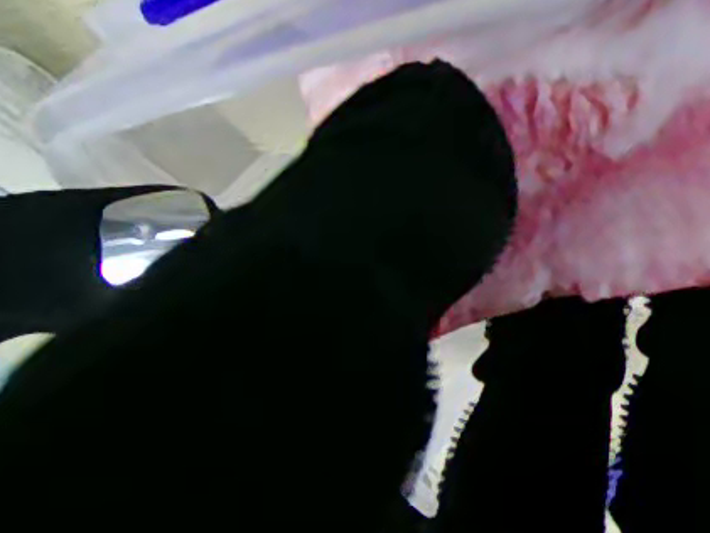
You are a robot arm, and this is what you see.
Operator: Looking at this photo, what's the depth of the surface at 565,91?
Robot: Relative to the camera, the surface at 565,91 sits at a depth of 10.8 cm.
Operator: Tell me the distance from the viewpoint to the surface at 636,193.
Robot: Along the camera's viewing axis, the surface at 636,193 is 10.4 cm out.
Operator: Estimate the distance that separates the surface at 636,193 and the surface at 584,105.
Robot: The direct distance between the surface at 636,193 and the surface at 584,105 works out to 1.2 cm.
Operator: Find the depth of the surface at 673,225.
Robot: The camera depth at the surface at 673,225 is 10.2 cm.
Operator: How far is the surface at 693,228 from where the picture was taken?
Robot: The photo places the surface at 693,228 at a depth of 10.0 cm.
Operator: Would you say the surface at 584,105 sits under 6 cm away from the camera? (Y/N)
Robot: N
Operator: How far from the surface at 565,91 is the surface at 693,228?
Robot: The segment joining the surface at 693,228 and the surface at 565,91 has a length of 2.3 cm.
